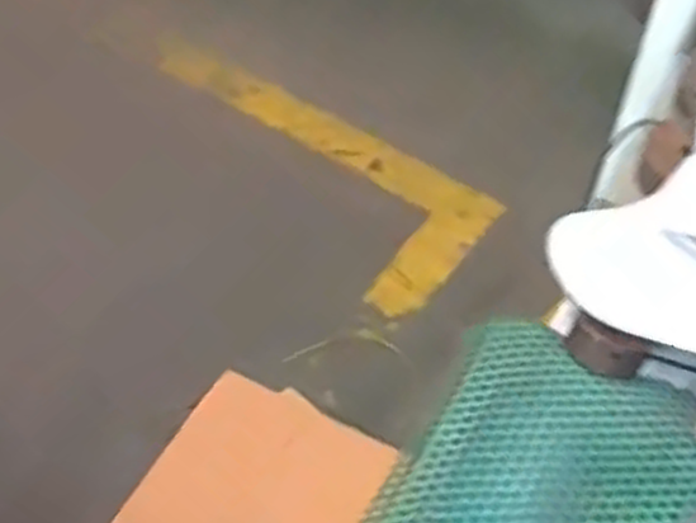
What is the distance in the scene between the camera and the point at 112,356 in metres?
2.01

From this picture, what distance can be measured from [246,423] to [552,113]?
1.34m

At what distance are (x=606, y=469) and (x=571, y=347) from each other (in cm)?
12.8

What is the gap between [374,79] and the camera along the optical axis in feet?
8.75

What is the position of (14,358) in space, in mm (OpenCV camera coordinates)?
(-658, 196, 1972)

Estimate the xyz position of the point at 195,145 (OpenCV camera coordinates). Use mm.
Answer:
(-329, -249, 2199)

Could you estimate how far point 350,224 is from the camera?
6.769ft

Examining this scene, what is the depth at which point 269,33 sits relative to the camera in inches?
103.43

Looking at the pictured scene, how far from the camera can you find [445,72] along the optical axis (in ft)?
8.70

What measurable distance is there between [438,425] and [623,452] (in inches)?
6.06

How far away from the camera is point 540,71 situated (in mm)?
2592

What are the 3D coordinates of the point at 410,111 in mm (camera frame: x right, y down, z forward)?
(171, -397, 2668)

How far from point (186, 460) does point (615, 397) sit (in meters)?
0.97

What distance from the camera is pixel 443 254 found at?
1951 millimetres

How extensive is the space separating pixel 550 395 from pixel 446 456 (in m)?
0.11

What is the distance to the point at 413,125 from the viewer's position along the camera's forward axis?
8.741 feet

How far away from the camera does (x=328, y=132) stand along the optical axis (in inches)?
83.62

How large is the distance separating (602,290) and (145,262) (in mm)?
1573
